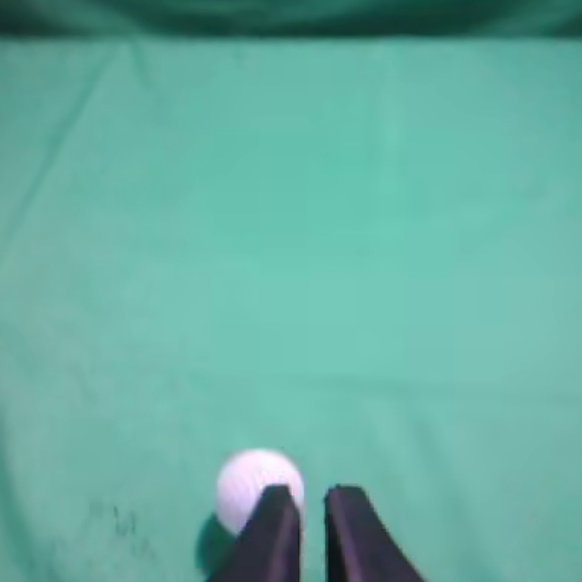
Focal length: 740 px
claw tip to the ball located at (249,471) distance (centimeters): 20.4
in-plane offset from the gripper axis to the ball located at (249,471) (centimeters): left by 2.1, down by 11.8
